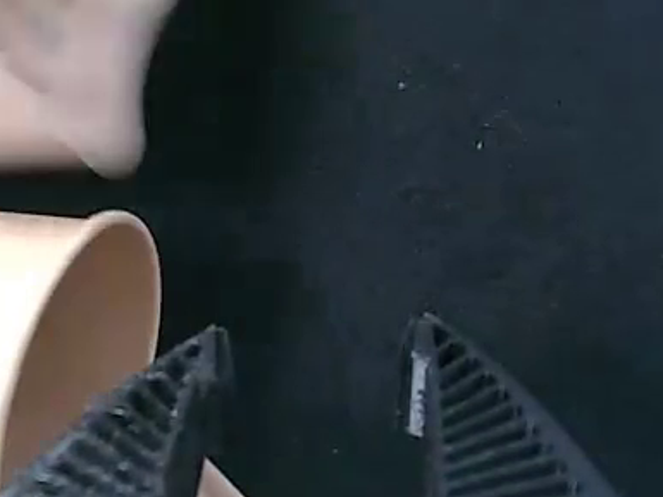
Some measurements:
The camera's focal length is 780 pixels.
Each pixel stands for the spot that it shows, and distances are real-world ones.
### How far do you reckon the point at 374,43 is from the point at 419,300? Answer in a sentence.
It's about 91 millimetres.

### Is the point at 241,458 or is the point at 493,76 the farther one from the camera? Tell me briefly.
The point at 493,76.

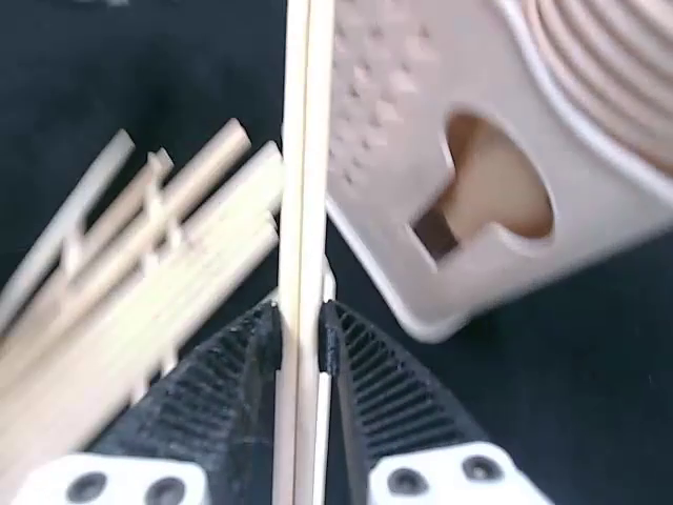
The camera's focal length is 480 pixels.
### How far do you reckon the point at 122,188 is from the point at 102,183? Answer in a sentence.
It's about 10 millimetres.

### Is the point at 122,188 or is the point at 493,295 the farther one from the camera? Tell me briefly.
The point at 122,188.

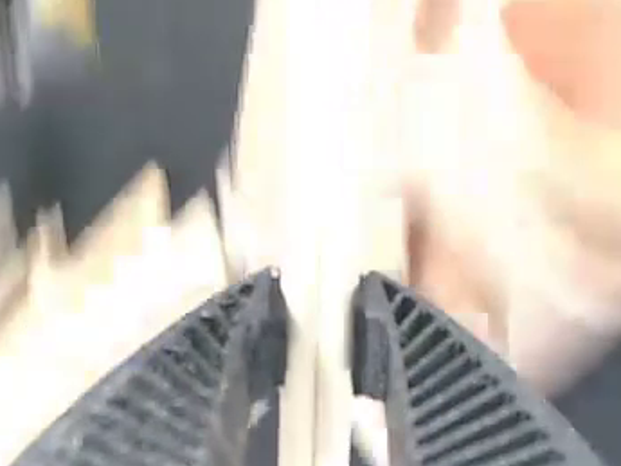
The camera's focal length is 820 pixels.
### How far do you reckon the point at 103,220 is from the point at 420,364? Answer in a sentence.
It's about 251 millimetres.

### Is the point at 420,364 or is the point at 72,198 the farther one from the camera? Tell me briefly.
The point at 72,198.

